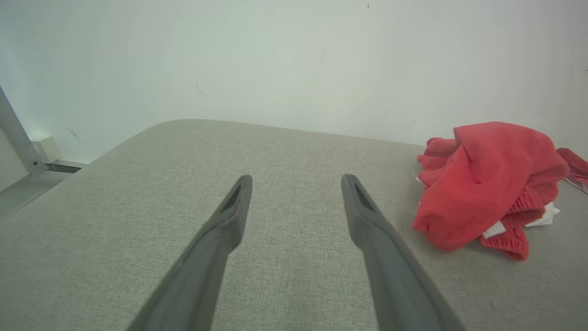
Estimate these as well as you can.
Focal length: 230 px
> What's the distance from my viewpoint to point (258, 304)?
Measured from the camera, point (258, 304) is 6.9 inches away.
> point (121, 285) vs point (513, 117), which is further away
Ranking point (121, 285) and point (513, 117) by depth, the farther comes out as point (513, 117).
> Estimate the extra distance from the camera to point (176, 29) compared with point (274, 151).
Relative to the camera, point (176, 29) is deeper than point (274, 151) by 6.7 inches.
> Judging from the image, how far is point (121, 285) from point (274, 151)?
The actual distance between point (121, 285) and point (274, 151) is close to 9.9 inches.
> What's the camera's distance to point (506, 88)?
Relative to the camera, point (506, 88) sits at a depth of 21.0 inches.
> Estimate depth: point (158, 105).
Point (158, 105) appears at a camera distance of 24.9 inches.
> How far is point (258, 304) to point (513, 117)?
The 3D distance between point (258, 304) and point (513, 117) comes to 30.3 inches.
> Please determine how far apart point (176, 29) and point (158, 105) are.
The actual distance between point (176, 29) and point (158, 105) is close to 8.4 inches.
